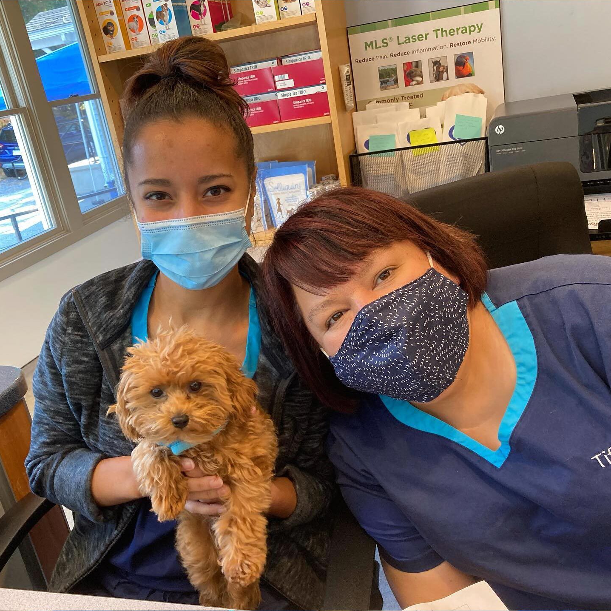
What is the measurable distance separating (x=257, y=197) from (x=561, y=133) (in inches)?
60.2

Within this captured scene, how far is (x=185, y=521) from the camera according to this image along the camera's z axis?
1275 millimetres

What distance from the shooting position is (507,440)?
1.20m

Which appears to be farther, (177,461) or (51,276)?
(51,276)

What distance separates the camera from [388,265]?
1.19m

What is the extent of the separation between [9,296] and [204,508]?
3791 millimetres

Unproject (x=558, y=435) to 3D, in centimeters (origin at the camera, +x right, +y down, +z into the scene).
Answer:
(51, 26, 116)

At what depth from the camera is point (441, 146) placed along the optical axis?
2.82m

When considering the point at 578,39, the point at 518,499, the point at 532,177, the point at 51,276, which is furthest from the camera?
the point at 51,276

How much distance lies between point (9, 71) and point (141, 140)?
13.8 feet

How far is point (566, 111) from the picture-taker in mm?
2371

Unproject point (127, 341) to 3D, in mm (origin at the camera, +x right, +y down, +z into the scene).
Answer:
(-431, 87, 1387)

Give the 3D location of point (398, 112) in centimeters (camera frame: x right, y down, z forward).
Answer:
(50, -103, 306)

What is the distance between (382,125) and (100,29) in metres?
1.62

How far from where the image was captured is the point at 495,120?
2.46 m

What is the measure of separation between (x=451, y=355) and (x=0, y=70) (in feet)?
15.7

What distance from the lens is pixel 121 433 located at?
1381mm

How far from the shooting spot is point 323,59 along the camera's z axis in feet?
9.32

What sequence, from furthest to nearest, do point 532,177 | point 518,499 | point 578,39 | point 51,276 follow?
point 51,276 → point 578,39 → point 532,177 → point 518,499

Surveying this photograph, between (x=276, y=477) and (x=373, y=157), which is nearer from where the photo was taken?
(x=276, y=477)

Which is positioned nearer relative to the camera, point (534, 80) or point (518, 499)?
point (518, 499)

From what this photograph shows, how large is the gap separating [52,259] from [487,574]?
4.57 meters

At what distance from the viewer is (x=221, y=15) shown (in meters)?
3.00
